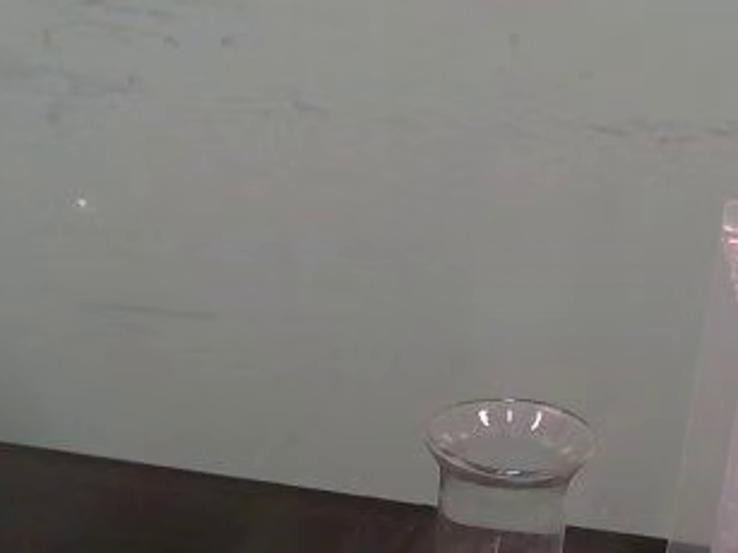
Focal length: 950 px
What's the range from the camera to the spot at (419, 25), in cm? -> 66.7 cm from the camera.
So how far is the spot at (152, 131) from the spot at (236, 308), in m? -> approx 0.152 m
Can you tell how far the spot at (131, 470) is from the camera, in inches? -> The camera is 20.1 in from the spot at (131, 470).
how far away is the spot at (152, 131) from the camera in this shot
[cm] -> 75.4 cm or so.
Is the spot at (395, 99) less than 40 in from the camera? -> Yes.
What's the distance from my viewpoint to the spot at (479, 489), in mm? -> Somewhere near 228 mm.
